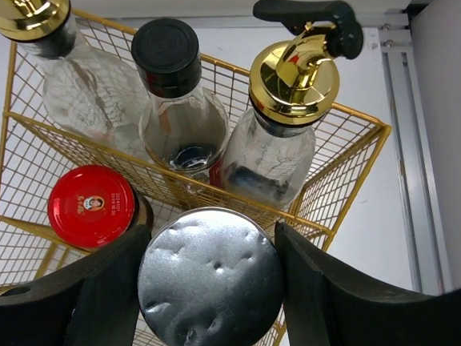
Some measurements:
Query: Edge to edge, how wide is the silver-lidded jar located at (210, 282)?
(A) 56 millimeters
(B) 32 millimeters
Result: A
